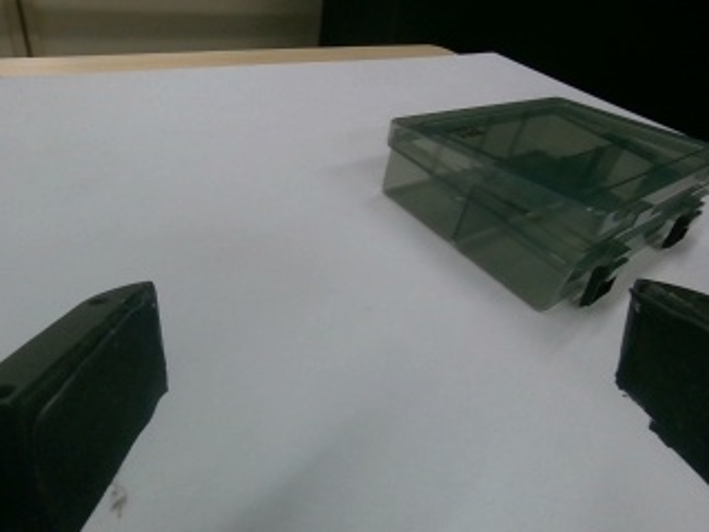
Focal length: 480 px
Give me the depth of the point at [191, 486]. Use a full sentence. The range from the camera to the point at [191, 486] is 5.8 inches.
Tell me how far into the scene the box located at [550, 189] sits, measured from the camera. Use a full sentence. From where the picture was taken, the box located at [550, 189] is about 8.7 inches away.
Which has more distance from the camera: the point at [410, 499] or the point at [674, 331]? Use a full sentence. When the point at [674, 331] and the point at [410, 499] are compared by camera distance, the farther is the point at [410, 499].
